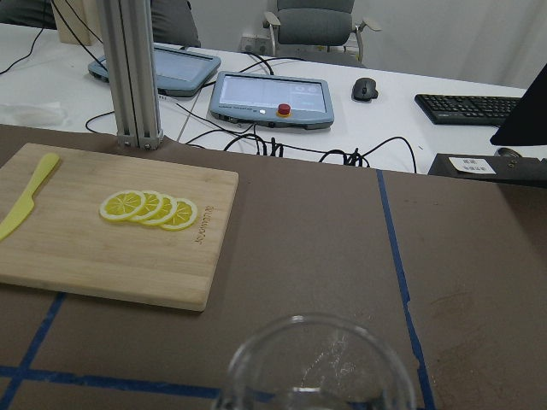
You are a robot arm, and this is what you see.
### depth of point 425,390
399mm

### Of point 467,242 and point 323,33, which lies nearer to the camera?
point 467,242

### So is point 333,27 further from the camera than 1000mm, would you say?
yes

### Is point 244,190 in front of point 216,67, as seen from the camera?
yes

